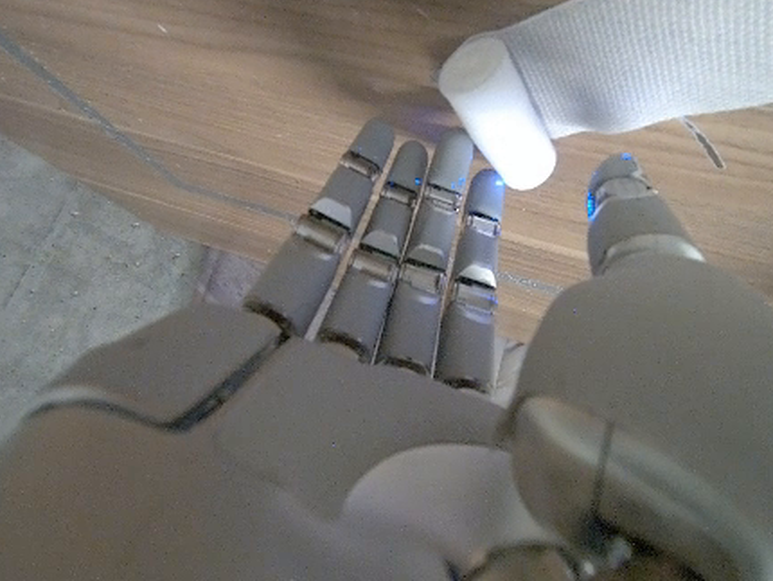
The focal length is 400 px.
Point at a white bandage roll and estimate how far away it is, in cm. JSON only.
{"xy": [480, 80], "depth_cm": 12.5}
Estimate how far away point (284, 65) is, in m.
0.18
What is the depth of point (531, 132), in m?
0.14
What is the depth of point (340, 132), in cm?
21.2
